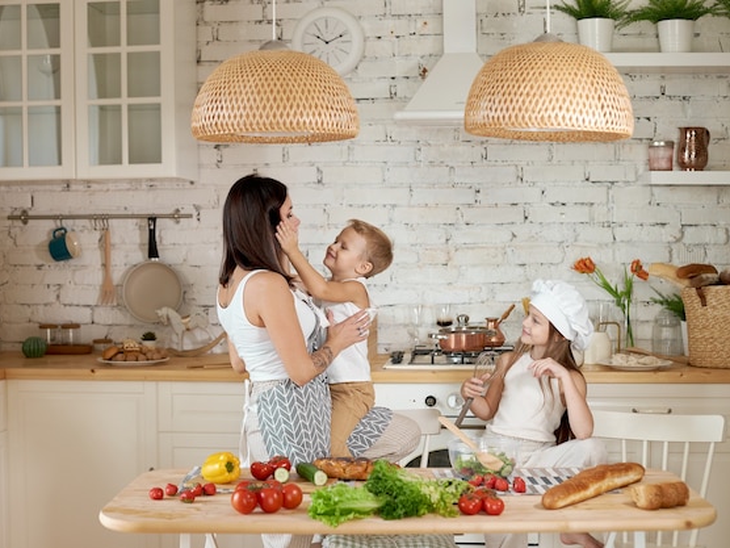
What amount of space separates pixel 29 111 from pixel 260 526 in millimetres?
2750

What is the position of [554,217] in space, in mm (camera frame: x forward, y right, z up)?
(4679, 833, 248)

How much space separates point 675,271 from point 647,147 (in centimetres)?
64

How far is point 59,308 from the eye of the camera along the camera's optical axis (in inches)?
193

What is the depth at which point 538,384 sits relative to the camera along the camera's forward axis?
11.7 ft

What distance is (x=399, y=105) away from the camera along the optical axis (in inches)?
185

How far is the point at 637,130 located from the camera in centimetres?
465

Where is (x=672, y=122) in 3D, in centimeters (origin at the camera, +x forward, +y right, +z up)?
(464, 134, 66)

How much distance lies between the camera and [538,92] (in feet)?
8.78

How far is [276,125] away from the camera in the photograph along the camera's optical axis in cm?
277

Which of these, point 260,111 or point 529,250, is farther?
point 529,250

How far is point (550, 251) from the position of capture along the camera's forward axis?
4675mm

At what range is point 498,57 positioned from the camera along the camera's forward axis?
2.81 meters

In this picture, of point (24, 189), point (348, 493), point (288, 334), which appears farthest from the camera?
point (24, 189)

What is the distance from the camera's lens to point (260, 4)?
15.6 feet

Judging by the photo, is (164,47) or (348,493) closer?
(348,493)

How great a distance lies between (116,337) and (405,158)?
1.55m

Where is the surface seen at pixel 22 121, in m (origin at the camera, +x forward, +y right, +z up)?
(4.51, -1.45, 0.64)

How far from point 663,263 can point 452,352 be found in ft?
3.39

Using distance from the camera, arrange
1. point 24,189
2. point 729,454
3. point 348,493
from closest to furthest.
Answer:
point 348,493
point 729,454
point 24,189

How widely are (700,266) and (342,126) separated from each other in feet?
6.72

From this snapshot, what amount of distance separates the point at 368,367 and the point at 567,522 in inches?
49.2
